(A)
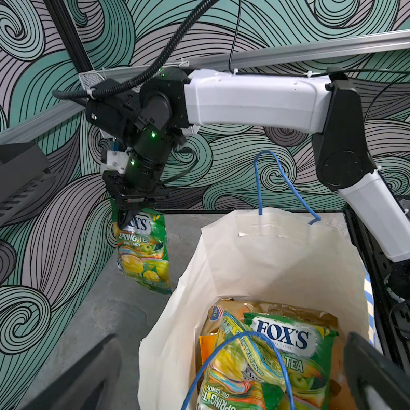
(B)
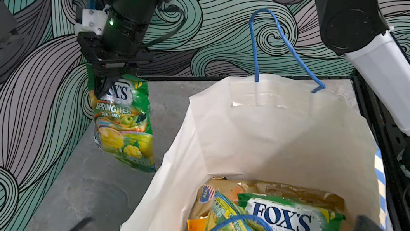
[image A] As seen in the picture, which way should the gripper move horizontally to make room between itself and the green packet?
right
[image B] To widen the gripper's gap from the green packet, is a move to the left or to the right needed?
right
